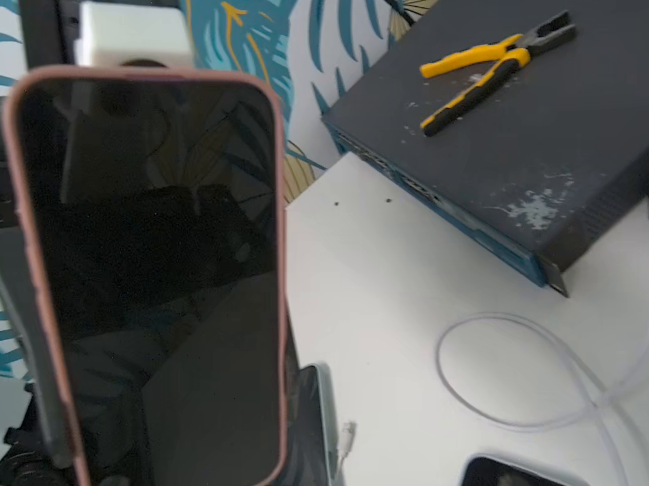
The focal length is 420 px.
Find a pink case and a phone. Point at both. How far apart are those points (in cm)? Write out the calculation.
Pink case: at (49, 72), depth: about 10.2 cm
Phone: at (144, 154), depth: about 11.5 cm
Offset in the image plane: about 2.4 cm
Depth offset = 11.5 - 10.2 = 1.3 cm
Straight-line distance = sqrt(offset in the image plane^2 + depth offset^2) = sqrt(2.4^2 + 1.3^2) = 2.7 cm
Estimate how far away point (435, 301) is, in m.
0.394
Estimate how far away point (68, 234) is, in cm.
11.3
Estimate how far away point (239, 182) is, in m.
0.128
